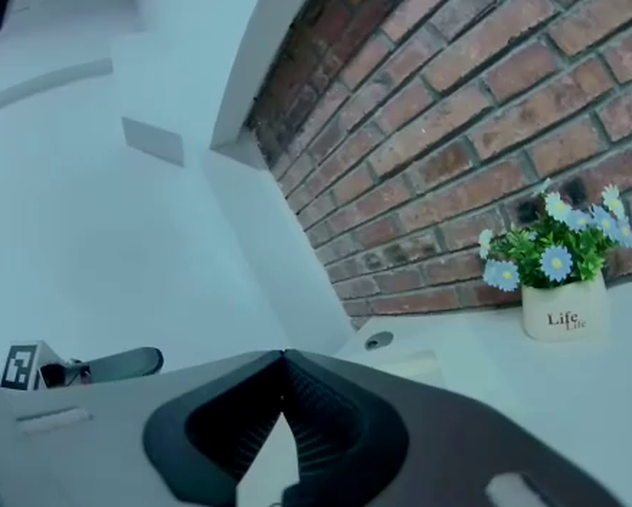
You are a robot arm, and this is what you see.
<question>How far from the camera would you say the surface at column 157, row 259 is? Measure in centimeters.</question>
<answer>52.9</answer>
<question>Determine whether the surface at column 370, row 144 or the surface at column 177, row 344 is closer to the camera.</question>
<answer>surface at column 370, row 144</answer>
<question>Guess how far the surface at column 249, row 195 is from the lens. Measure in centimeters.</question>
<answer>60.2</answer>
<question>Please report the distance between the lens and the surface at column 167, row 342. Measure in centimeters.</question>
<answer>48.7</answer>
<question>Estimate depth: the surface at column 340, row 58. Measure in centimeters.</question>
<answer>33.6</answer>
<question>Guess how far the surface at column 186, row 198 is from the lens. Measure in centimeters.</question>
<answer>60.8</answer>
